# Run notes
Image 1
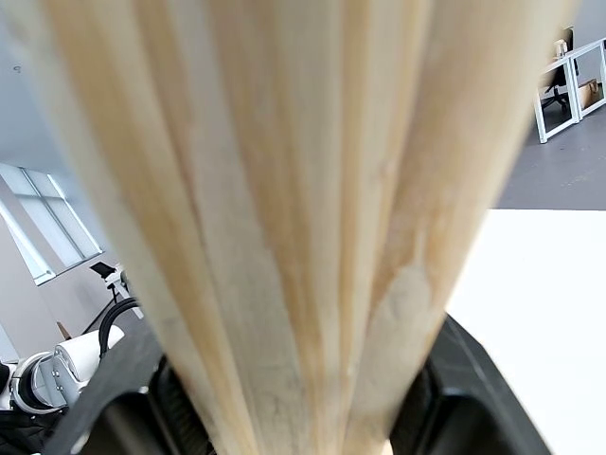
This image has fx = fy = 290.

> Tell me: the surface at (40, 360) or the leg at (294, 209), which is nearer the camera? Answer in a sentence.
Looking at the surface at (40, 360) and the leg at (294, 209), what sits nearer the lens is the leg at (294, 209).
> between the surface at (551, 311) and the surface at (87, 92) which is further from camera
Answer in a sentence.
Of the pair the surface at (551, 311) and the surface at (87, 92), the one farther out is the surface at (551, 311).
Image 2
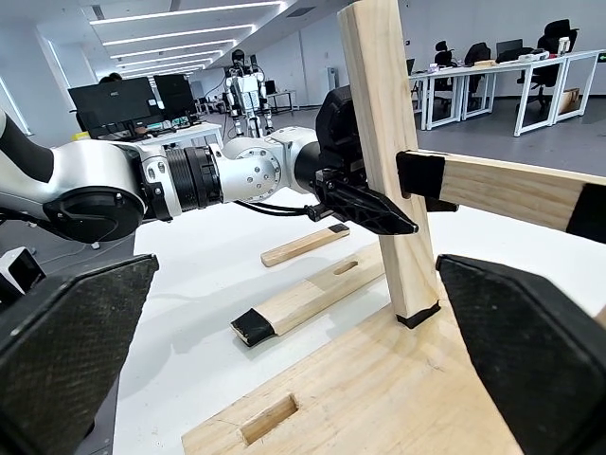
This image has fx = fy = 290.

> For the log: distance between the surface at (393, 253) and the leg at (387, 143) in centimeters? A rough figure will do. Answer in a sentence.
The leg at (387, 143) lies at a distance from the surface at (393, 253) of about 8 cm.
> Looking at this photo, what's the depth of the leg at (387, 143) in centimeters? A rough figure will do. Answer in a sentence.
The leg at (387, 143) is at a depth of 19 cm.
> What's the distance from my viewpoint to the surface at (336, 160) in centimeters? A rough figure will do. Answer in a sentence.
In this image, the depth of the surface at (336, 160) is roughly 24 cm.
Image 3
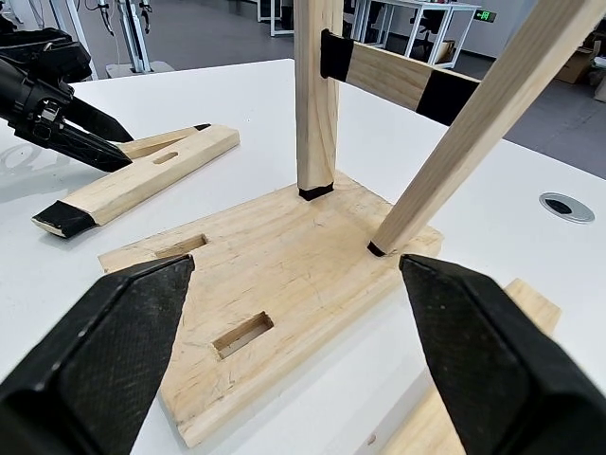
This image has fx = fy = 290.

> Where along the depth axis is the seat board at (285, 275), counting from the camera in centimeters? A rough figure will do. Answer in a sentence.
The camera is separated from the seat board at (285, 275) by 20 cm.
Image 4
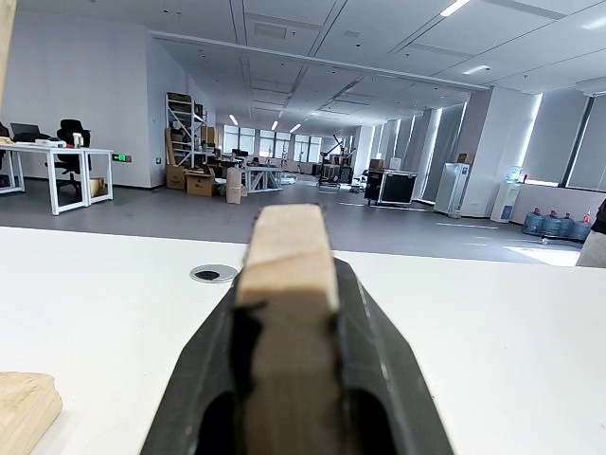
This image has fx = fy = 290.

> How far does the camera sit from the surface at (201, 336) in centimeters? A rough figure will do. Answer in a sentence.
The z-distance from the camera to the surface at (201, 336) is 7 cm.
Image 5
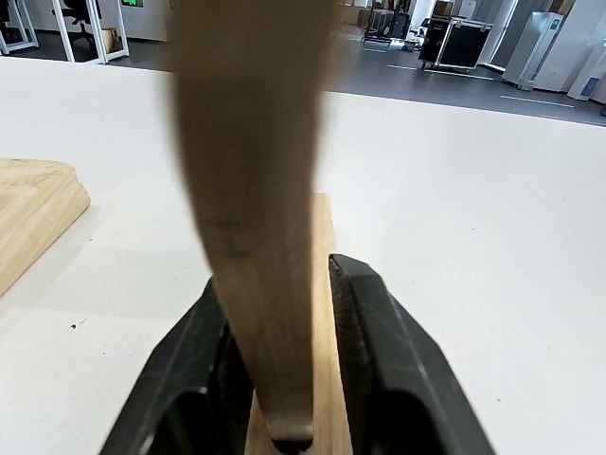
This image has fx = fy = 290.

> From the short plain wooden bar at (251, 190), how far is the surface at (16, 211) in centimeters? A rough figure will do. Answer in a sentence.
As the crow flies, the short plain wooden bar at (251, 190) to the surface at (16, 211) is 13 cm.
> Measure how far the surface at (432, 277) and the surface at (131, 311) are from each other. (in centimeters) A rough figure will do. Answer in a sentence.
A string stretched from the surface at (432, 277) to the surface at (131, 311) would measure 14 cm.
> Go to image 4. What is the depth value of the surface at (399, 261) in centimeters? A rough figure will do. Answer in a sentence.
In camera coordinates, the surface at (399, 261) has a depth of 40 cm.
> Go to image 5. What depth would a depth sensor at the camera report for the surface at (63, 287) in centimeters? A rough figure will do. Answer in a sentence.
The estimated depth of the surface at (63, 287) from the camera is 12 cm.
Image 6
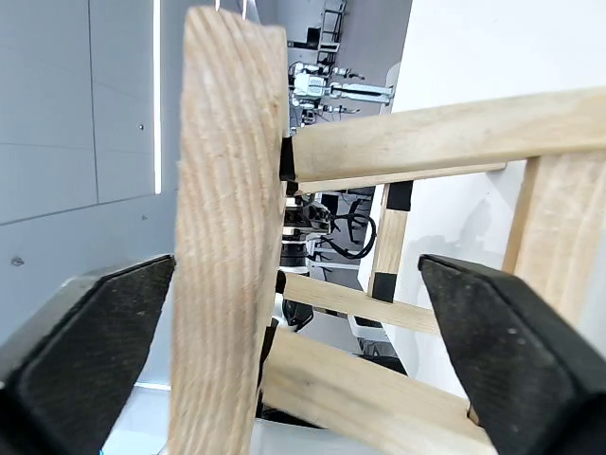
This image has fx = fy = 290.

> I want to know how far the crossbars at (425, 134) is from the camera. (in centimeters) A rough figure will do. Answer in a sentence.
Seen from the camera, the crossbars at (425, 134) lie at a depth of 9 cm.
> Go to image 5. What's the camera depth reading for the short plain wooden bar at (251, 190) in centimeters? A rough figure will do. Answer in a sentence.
In camera coordinates, the short plain wooden bar at (251, 190) has a depth of 4 cm.
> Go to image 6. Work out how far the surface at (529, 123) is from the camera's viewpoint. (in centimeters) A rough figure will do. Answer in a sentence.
Looking through the camera, the surface at (529, 123) is about 9 cm away.
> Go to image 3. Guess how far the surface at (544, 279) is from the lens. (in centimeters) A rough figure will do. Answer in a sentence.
The surface at (544, 279) is at a depth of 25 cm.
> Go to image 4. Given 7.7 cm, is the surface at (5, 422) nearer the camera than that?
no
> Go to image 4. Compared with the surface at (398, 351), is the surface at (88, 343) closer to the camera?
no
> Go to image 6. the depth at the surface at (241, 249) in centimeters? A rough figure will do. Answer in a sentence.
The surface at (241, 249) appears at a camera distance of 9 cm.
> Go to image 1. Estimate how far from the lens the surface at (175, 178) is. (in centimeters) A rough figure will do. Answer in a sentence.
The camera sees the surface at (175, 178) at a depth of 4 cm.
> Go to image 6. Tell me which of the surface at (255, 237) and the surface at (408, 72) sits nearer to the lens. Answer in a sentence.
Of the two, the surface at (255, 237) and the surface at (408, 72), the one nearest the camera is the surface at (255, 237).
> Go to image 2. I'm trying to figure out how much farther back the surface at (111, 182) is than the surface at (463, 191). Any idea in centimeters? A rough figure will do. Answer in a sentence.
Along the depth axis, the surface at (111, 182) lies beyond the surface at (463, 191) by 7 cm.
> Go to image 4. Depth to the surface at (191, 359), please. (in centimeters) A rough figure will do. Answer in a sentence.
The camera depth at the surface at (191, 359) is 7 cm.
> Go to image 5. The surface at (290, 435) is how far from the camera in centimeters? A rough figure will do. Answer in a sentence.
As far as I can tell, the surface at (290, 435) is 8 cm from the camera.
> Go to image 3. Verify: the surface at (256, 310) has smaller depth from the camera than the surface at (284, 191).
yes
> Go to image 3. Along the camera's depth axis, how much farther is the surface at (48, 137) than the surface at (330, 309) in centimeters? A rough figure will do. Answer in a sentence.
The depth offset of the surface at (48, 137) relative to the surface at (330, 309) is 8 cm.
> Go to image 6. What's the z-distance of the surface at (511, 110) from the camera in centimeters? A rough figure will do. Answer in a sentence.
The range from the camera to the surface at (511, 110) is 9 cm.
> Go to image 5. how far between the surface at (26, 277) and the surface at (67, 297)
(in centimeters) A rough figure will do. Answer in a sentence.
Between the surface at (26, 277) and the surface at (67, 297), the distance is 2 cm.
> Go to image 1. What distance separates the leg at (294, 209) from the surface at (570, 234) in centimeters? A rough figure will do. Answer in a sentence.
The vector from the leg at (294, 209) to the surface at (570, 234) has a length of 52 cm.
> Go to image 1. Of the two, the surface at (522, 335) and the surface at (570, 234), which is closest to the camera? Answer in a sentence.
Comparing the surface at (522, 335) and the surface at (570, 234), the smaller distance from the camera belongs to the surface at (522, 335).
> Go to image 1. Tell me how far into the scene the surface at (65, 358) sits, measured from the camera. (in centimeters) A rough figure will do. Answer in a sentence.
In camera coordinates, the surface at (65, 358) has a depth of 31 cm.
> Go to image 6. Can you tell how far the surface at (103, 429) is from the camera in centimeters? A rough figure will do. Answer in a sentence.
The surface at (103, 429) is at a depth of 7 cm.
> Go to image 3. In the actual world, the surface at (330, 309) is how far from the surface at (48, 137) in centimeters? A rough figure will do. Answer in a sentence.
Between the surface at (330, 309) and the surface at (48, 137), the distance is 30 cm.
